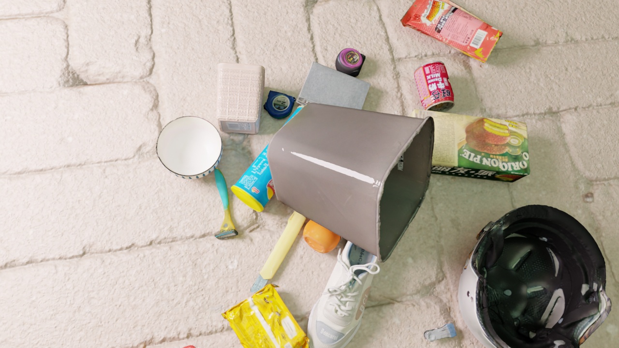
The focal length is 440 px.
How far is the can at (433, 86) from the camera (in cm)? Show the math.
Edges: (428, 63), (440, 111)
Actual span parallel to the image plane ≈ 10.4 cm
Span in the image = √((440 - 428)² + (111 - 63)²) = 49 px
Distance = focal length · actual span / span in the image = 440 · 10.4 / 49 = 93.4 cm
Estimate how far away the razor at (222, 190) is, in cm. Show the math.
Edges: (214, 168), (231, 236)
Actual span parallel to the image plane ≈ 13.0 cm
Span in the image = √((231 - 214)² + (236 - 168)²) = 70 px
Distance = focal length · actual span / span in the image = 440 · 13.0 / 70 = 81.7 cm
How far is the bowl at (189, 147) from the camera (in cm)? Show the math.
Edges: (156, 147), (222, 147)
Actual span parallel to the image plane ≈ 12.3 cm
Span in the image = 222 - 156 = 66 px
Distance = focal length · actual span / span in the image = 440 · 12.3 / 66 = 82.0 cm
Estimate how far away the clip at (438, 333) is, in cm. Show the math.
Edges: (424, 338), (455, 329)
Actual span parallel to the image plane ≈ 5.8 cm
Span in the image = √((455 - 424)² + (338 - 329)²) = 32 px
Distance = focal length · actual span / span in the image = 440 · 5.8 / 32 = 79.8 cm
